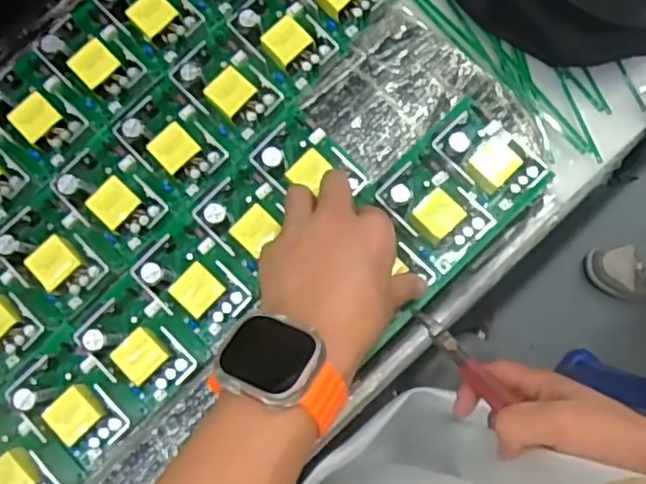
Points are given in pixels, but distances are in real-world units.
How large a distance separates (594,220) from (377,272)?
1.134 meters

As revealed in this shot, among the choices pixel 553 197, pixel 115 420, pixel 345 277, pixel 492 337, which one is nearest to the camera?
pixel 345 277

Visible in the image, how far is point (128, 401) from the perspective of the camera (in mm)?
462

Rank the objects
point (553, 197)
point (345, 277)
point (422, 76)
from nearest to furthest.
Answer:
point (345, 277) → point (422, 76) → point (553, 197)

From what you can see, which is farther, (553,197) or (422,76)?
(553,197)

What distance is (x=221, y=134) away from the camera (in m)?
0.503

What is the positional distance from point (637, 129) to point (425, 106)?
25.6 cm

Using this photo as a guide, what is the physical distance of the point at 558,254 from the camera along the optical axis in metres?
1.390

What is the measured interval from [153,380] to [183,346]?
3.2 centimetres

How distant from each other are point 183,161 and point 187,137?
0.018 metres

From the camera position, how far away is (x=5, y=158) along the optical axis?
48.1cm

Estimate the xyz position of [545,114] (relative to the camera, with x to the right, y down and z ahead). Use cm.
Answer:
(21.5, -12.3, 64.5)

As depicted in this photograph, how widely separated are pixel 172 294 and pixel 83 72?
0.178 meters

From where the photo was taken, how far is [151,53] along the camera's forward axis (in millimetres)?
518

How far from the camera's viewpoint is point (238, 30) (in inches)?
19.57

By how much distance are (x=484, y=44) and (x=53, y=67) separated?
0.395 metres

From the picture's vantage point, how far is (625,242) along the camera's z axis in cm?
136.7

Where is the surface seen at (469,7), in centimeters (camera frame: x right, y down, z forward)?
(14.3, -22.9, 65.2)

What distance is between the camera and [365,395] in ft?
1.987

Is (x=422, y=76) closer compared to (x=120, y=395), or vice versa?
(x=120, y=395)

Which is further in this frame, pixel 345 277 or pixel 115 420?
pixel 115 420

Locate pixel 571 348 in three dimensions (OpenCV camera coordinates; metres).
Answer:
(0.525, 0.225, 1.408)

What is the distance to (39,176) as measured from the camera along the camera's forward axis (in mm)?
493
